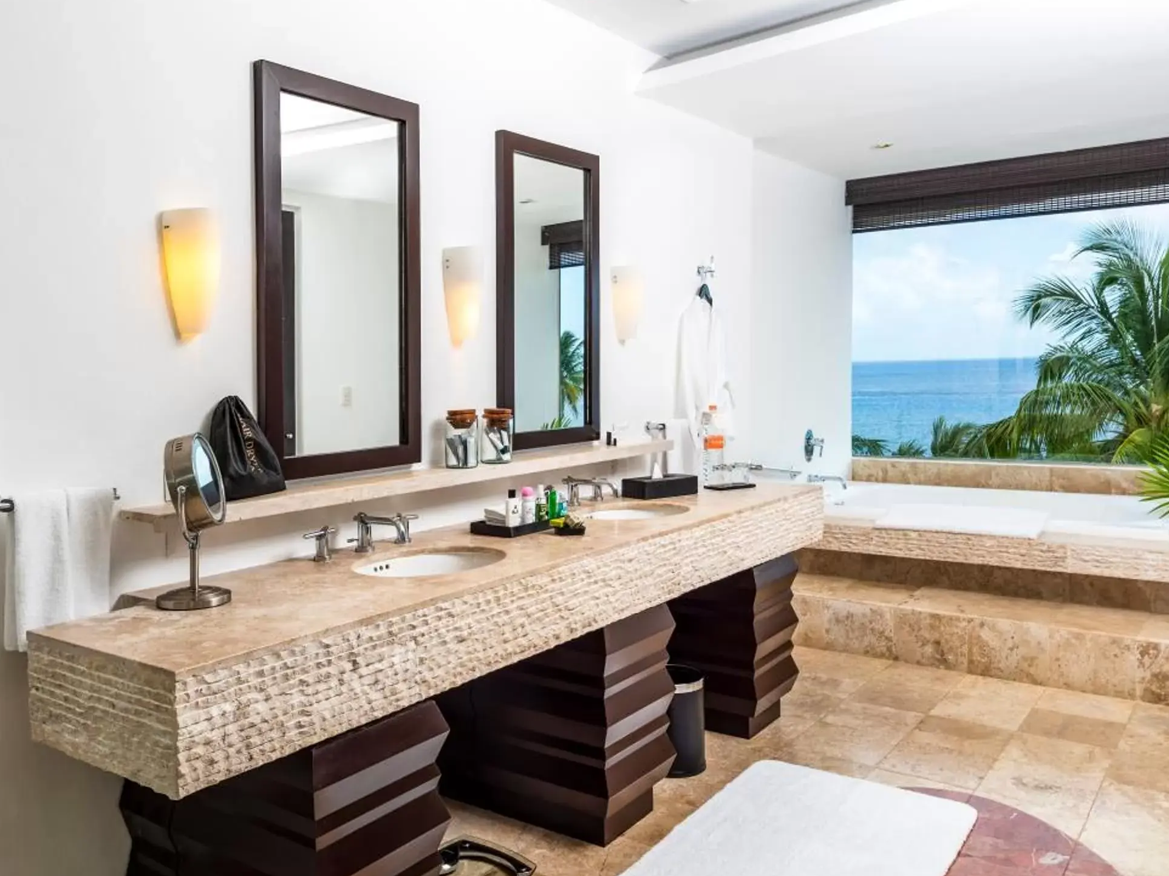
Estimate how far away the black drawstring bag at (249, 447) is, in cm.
247.1
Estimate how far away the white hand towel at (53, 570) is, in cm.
212.3
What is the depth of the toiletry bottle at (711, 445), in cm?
443.8
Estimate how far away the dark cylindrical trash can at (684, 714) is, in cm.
343.9
